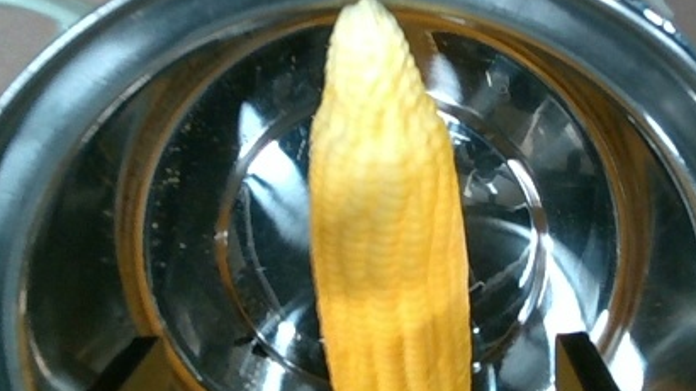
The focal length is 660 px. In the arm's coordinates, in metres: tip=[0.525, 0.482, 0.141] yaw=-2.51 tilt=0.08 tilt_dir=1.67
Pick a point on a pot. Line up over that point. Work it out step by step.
Pot: at (123, 201)
Going straight down, the gripper lands at: (372, 296)
Offset right in the image ≈ -0.090 m
Offset up in the image ≈ 0.015 m
Image right, in the arm's axes = (cos(yaw), sin(yaw)) = (cos(-2.51), sin(-2.51)) = (-0.807, -0.590)
Image up, in the arm's axes = (-sin(yaw), cos(yaw)) = (0.590, -0.807)
Move = offset right * image right + offset up * image up = -0.090 * (-0.807, -0.590) + 0.015 * (0.590, -0.807) = (0.081, 0.041) m
New position = tip + move = (0.525, 0.482) + (0.081, 0.041) = (0.606, 0.523) m
Length of the move = sqrt(0.081^2 + 0.041^2) = 0.091 m
Lined up already (within 0.02 m)? 0.091 >= 0.02, so no
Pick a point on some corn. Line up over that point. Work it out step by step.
Corn: at (387, 223)
Going straight down, the gripper lands at: (372, 296)
Offset right in the image ≈ 0.006 m
Offset up in the image ≈ 0.024 m
Image right, in the arm's axes = (cos(yaw), sin(yaw)) = (cos(-2.51), sin(-2.51)) = (-0.807, -0.590)
Image up, in the arm's axes = (-sin(yaw), cos(yaw)) = (0.590, -0.807)
Move = offset right * image right + offset up * image up = 0.006 * (-0.807, -0.590) + 0.024 * (0.590, -0.807) = (0.009, -0.023) m
New position = tip + move = (0.525, 0.482) + (0.009, -0.023) = (0.534, 0.459) m
Length of the move = sqrt(0.009^2 + (-0.023)^2) = 0.025 m
Lined up already (within 0.02 m)? 0.025 >= 0.02, so no
